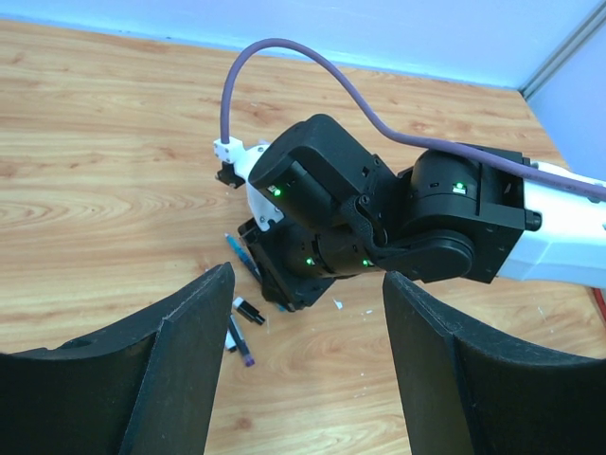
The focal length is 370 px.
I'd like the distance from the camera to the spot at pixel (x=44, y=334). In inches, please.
Approximately 13.9 inches.

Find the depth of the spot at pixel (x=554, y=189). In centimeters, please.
Approximately 21.4 centimeters.

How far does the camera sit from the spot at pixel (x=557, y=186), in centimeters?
Approximately 21.4 centimeters.

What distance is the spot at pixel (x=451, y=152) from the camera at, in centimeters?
Approximately 23.4 centimeters.

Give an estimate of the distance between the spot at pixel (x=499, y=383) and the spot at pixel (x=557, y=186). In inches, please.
Approximately 7.9 inches.

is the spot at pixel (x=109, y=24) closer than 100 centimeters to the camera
Yes.

